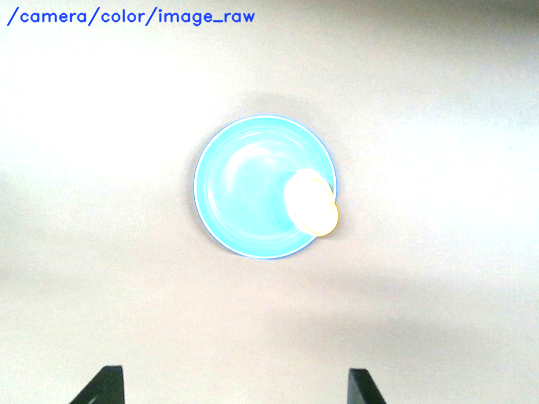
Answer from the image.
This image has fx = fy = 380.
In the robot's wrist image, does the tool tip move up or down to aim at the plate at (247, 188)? Up
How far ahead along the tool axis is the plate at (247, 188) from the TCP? 15.8 inches
